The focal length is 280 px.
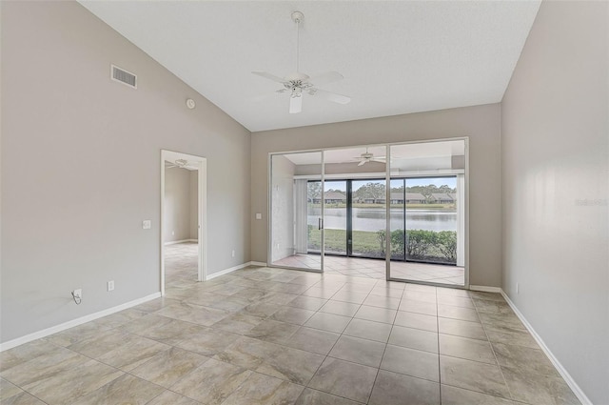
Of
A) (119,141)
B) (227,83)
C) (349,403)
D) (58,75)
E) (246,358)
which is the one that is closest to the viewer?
(349,403)

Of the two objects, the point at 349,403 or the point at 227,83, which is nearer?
the point at 349,403

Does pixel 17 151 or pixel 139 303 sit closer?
pixel 17 151

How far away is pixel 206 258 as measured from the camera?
5.37m

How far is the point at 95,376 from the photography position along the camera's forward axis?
7.88ft

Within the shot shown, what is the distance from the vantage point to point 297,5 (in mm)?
3090

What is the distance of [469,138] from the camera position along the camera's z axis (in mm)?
4809

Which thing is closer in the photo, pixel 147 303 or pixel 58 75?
pixel 58 75

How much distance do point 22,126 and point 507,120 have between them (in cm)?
609

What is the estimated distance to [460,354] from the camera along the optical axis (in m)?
2.75

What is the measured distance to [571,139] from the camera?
2289 mm

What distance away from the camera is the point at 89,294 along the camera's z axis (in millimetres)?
3564

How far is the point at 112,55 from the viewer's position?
148 inches

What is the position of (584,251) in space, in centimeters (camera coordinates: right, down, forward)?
(206, 36, 209)

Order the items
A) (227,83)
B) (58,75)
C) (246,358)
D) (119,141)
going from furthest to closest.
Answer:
(227,83)
(119,141)
(58,75)
(246,358)

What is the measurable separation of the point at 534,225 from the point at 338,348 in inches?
98.4

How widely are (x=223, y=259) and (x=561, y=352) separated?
16.8 feet

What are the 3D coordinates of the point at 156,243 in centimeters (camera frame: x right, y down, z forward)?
(-232, 64, 446)

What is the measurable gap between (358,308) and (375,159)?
3.63 metres

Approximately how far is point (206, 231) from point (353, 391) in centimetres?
399

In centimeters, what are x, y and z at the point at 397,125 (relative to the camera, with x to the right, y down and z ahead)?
(173, -143, 528)

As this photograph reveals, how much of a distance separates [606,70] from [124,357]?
4.38m

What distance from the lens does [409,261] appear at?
6.43m
